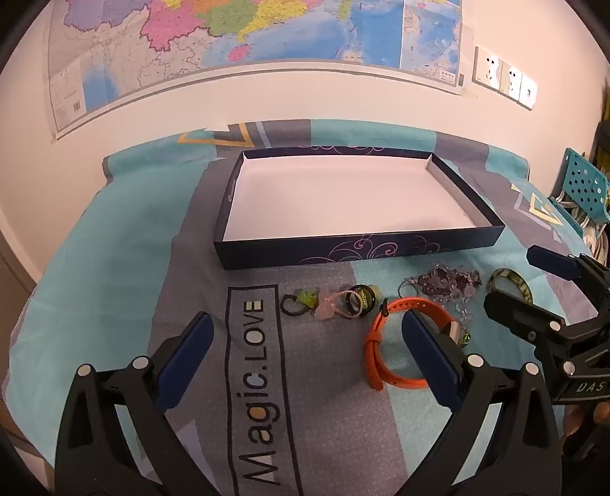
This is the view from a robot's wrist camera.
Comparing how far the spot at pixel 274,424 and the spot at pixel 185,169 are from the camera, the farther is the spot at pixel 185,169.
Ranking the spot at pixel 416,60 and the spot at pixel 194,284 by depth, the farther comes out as the spot at pixel 416,60.
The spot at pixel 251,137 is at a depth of 0.37 meters.
